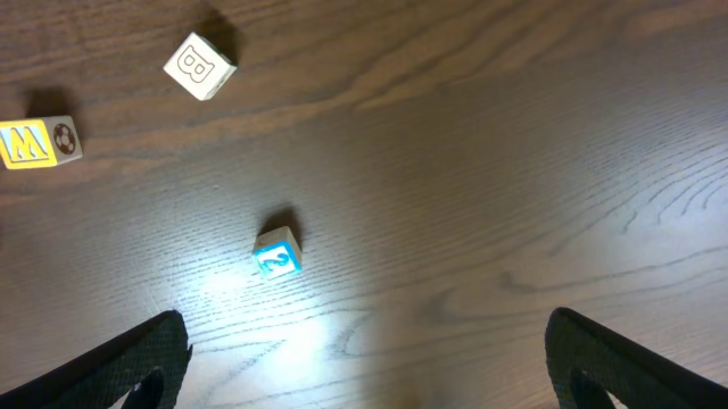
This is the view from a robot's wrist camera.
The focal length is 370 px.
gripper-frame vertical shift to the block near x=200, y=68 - 2.0 in up.
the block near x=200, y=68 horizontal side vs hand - Left.
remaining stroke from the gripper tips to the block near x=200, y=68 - 6.9 in.
